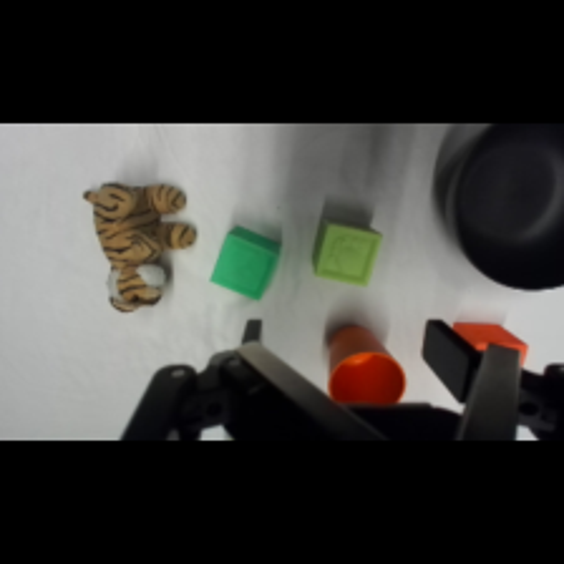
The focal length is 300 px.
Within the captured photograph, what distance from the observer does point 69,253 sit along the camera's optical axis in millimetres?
357

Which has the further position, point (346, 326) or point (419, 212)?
point (346, 326)

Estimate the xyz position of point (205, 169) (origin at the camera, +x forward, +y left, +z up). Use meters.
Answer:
(0.326, 0.083, 0.124)

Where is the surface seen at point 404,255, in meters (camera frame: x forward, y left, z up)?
(0.348, -0.138, 0.035)

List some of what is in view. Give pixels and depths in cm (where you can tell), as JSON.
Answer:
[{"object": "red cube", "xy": [492, 338]}, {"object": "green cube", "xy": [245, 263], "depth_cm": 30.4}]

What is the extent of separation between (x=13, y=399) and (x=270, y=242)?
42.1cm

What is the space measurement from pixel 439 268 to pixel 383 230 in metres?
0.080

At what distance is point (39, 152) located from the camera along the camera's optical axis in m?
0.325

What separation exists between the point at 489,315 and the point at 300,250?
241mm

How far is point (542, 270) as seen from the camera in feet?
1.003

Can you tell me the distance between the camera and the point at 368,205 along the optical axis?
0.333 metres

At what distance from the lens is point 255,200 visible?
0.334 metres

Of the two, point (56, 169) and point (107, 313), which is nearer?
point (56, 169)

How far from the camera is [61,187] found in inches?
13.21

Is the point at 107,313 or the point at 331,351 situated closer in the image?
the point at 331,351

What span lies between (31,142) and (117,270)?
0.169 meters

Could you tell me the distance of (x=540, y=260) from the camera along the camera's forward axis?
1.034 feet

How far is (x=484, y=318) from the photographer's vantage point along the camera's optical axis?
14.46 inches
